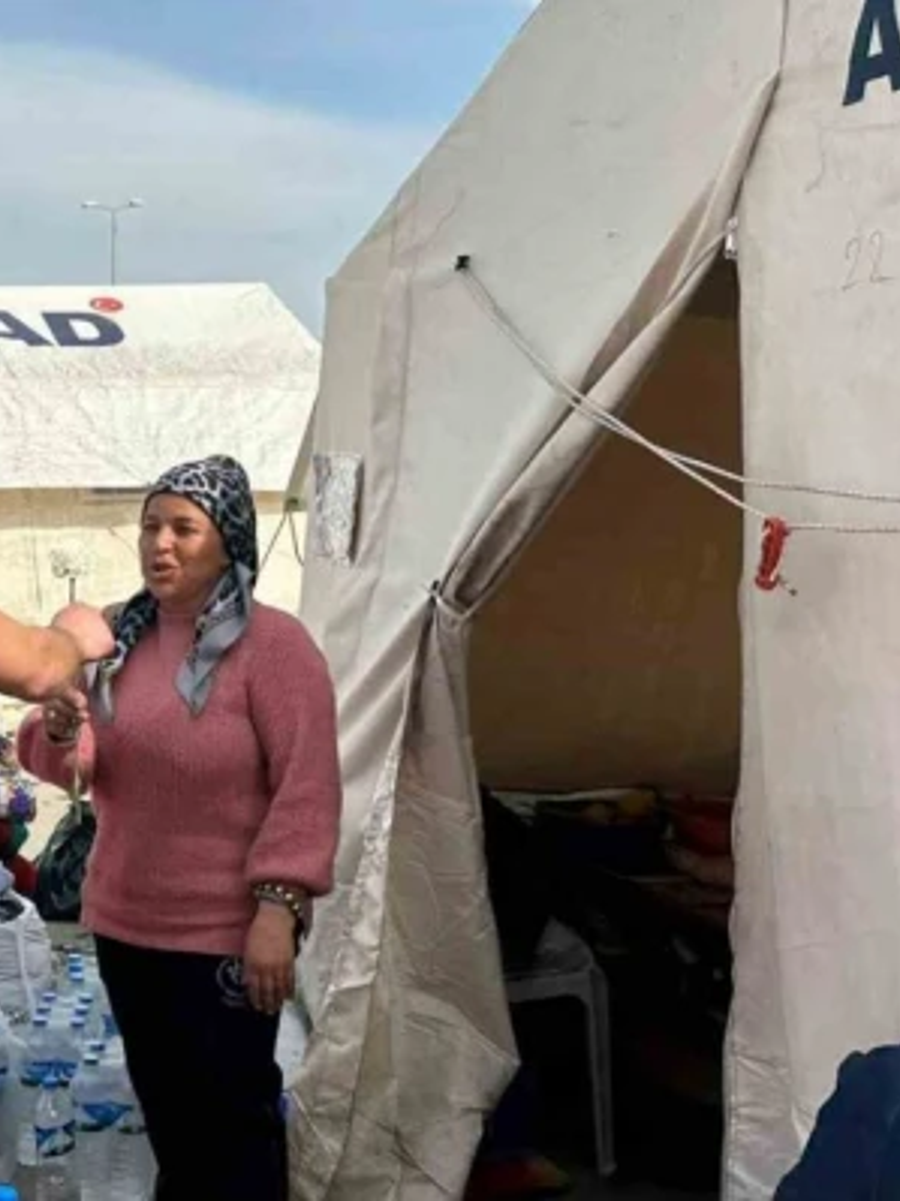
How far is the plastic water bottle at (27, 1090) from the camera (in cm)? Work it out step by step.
Opposite edges: (30, 1024), (33, 1165)
Real size ≈ 37.4 cm
Size in the image = √((33 − 30)² + (1165 − 1024)²) = 141 px
Focal length ≈ 1670 px
Distance = focal length × real size ÷ size in the image = 1670 × 37.4 ÷ 141 = 443.0 cm
